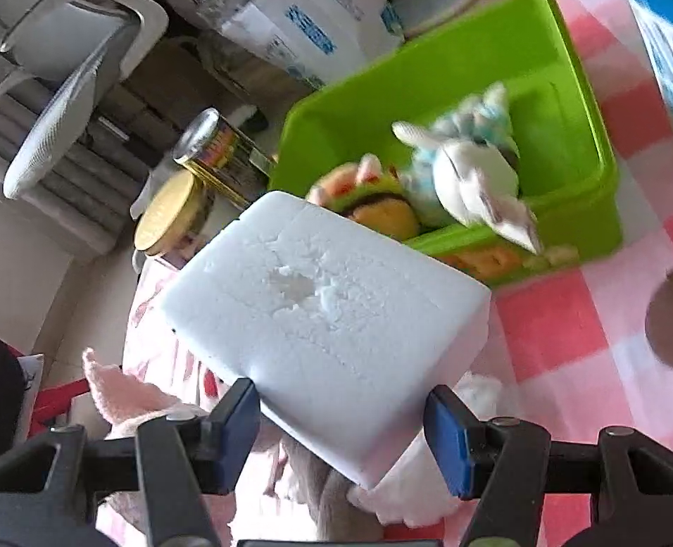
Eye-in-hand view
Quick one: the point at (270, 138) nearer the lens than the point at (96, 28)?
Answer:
No.
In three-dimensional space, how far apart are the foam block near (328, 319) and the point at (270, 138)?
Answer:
About 1.3 m.
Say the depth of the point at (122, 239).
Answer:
About 1.7 m.
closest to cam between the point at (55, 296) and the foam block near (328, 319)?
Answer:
The foam block near (328, 319).
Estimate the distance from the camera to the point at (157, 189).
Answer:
About 1.3 m.
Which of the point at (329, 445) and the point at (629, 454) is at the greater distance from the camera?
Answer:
The point at (329, 445).
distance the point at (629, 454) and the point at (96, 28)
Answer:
About 1.3 m.
